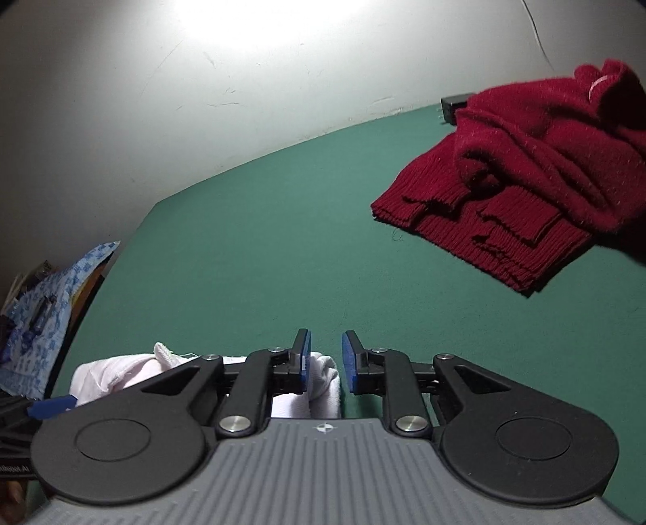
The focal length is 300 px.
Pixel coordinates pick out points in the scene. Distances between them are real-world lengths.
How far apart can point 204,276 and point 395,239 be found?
0.21 m

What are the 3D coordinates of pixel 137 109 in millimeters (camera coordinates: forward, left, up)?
(472, 388, 317)

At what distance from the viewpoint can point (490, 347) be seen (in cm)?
16.5

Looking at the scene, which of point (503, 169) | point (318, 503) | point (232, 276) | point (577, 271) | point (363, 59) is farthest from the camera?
point (363, 59)

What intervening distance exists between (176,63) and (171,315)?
0.47m

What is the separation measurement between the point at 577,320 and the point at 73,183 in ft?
3.14

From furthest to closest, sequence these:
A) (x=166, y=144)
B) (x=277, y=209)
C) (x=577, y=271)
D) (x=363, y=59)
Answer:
(x=166, y=144), (x=363, y=59), (x=277, y=209), (x=577, y=271)

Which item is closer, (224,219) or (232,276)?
(232,276)

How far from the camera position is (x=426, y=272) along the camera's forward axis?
22.7 centimetres

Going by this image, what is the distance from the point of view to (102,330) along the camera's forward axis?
32.3 cm

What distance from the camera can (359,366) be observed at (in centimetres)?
9.5

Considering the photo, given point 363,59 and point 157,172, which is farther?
point 157,172

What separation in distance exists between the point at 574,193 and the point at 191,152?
0.63m

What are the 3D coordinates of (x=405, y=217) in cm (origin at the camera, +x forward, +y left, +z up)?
(26.5, -7.2, 4.1)

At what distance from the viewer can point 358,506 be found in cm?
3.5

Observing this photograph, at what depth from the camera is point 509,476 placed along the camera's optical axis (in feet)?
0.12

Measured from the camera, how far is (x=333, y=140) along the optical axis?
497 mm

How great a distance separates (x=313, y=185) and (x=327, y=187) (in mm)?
30

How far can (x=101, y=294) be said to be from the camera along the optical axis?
0.40 metres

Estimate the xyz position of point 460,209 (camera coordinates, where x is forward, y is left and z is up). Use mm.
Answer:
(254, -122, 49)

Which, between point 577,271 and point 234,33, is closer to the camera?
point 577,271

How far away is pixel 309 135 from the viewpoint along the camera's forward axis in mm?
542

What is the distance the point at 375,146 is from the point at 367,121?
0.456ft
